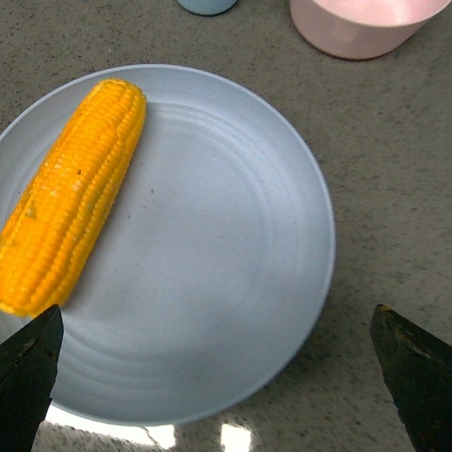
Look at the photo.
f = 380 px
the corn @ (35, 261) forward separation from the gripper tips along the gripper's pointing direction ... 9 cm
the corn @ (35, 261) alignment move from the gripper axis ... 8 cm left, then 4 cm down
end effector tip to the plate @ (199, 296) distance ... 13 cm
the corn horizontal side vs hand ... left
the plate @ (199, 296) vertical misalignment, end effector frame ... 8 cm down
